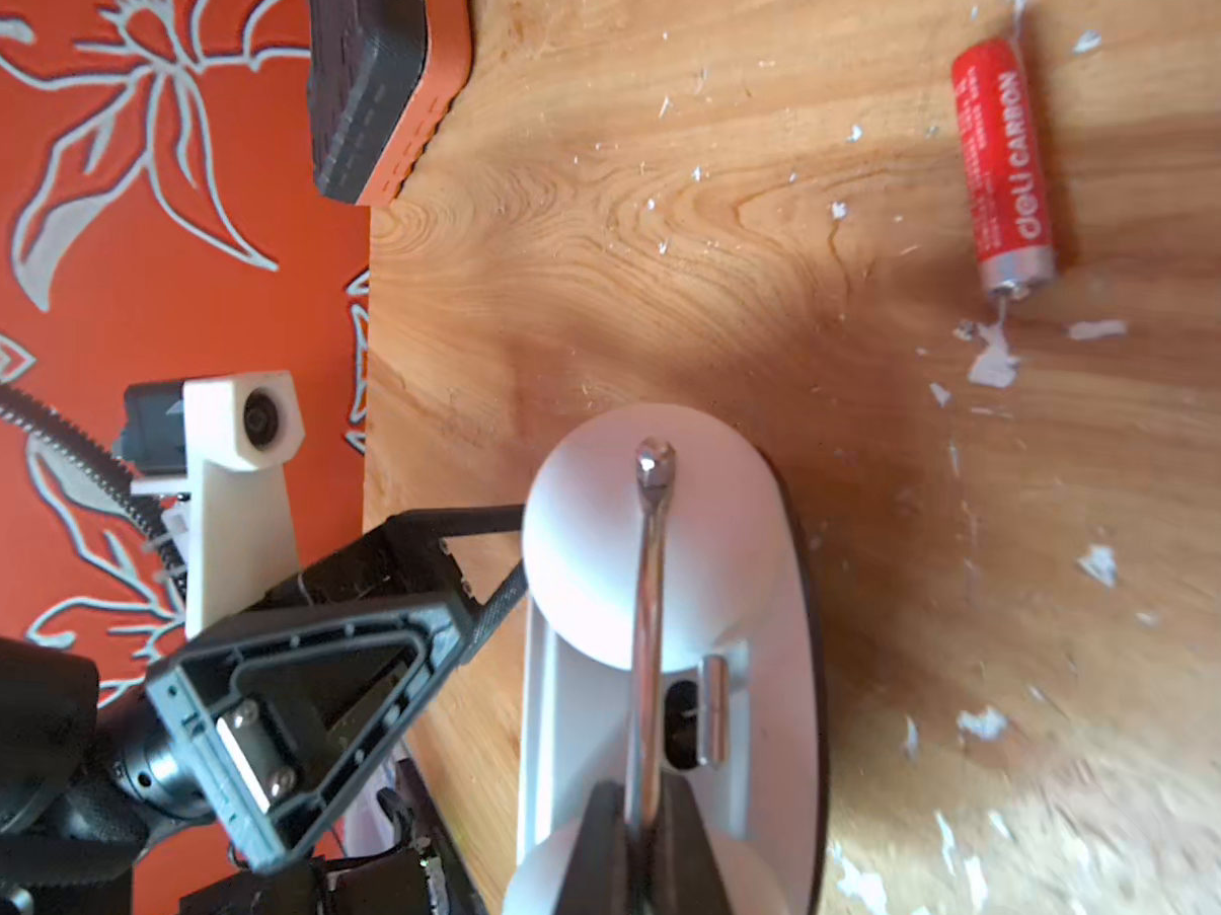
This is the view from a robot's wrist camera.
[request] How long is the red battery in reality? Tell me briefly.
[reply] Best guess, 48 mm.
